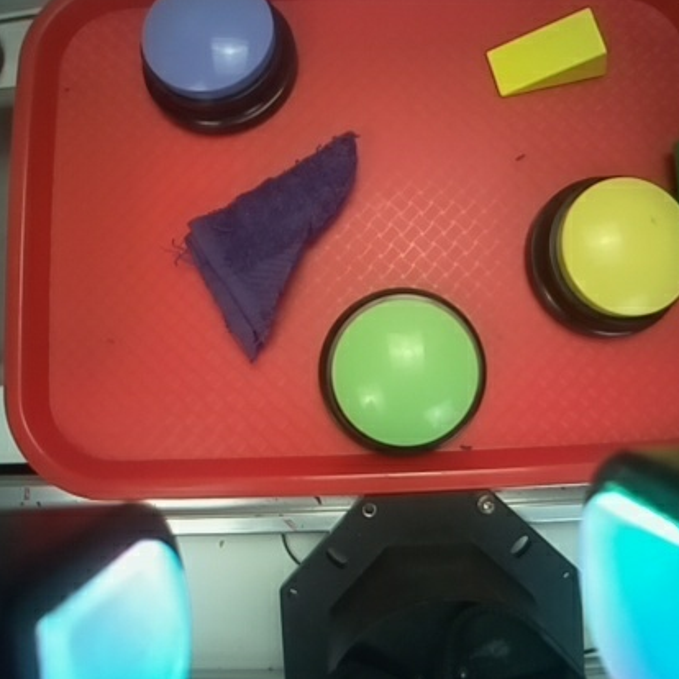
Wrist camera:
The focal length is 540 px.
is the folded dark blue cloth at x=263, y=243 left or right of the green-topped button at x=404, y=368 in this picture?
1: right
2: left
2
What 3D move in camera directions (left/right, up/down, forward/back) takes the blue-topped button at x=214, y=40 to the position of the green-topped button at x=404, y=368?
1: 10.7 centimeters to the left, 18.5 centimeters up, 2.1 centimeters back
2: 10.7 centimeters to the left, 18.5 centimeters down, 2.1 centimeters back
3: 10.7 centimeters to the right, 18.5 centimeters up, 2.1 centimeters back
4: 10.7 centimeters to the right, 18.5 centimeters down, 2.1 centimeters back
4
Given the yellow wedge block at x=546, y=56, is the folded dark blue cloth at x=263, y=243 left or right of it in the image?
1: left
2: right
1
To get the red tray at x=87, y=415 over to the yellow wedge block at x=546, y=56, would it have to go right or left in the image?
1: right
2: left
1
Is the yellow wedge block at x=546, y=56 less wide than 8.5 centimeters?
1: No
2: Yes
2
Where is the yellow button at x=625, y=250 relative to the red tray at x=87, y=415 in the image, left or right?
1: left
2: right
2
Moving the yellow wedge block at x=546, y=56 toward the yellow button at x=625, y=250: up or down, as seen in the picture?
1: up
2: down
2
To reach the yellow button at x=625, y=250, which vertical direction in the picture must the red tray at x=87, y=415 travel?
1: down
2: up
2
